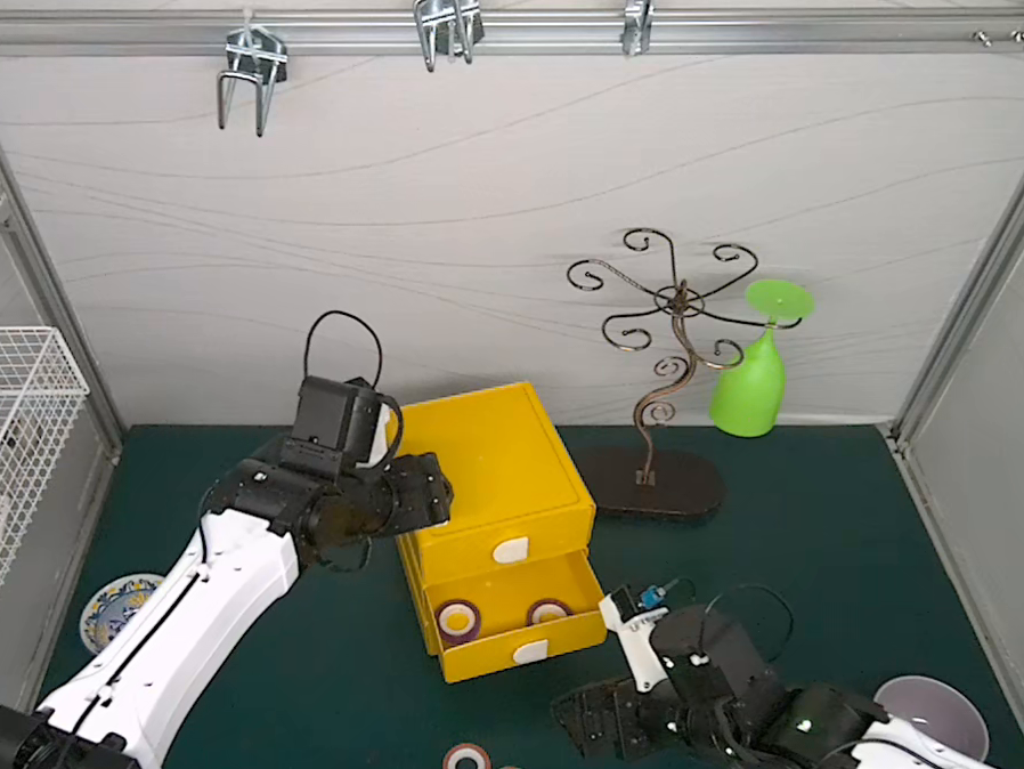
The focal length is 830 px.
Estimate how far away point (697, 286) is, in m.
0.945
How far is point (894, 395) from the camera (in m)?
1.235
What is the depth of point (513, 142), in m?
0.934
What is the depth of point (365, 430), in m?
0.660
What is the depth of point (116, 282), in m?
1.069
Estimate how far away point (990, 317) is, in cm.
108.7
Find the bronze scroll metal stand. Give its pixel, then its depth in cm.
(641, 478), 115.4 cm
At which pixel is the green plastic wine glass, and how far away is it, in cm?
(746, 396), 97.5 cm
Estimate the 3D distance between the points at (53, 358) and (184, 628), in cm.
41.4
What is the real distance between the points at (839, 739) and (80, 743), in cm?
47.4
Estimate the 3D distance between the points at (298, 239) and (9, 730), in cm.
73.1
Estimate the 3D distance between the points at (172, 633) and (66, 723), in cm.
7.5
